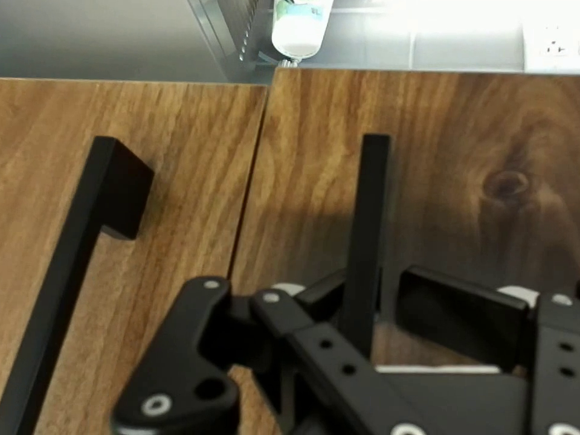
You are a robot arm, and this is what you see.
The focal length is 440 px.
Along the camera's viewing axis, the black handle at [370, 202] is 13.8 cm out.
The image puts the spot at pixel [86, 67] at a depth of 55.6 cm.
The Euclidean distance from the black handle at [370, 202] to the spot at pixel [283, 321] measures 4.9 cm.
Measured from the camera, the spot at pixel [309, 238] is 17.3 cm away.
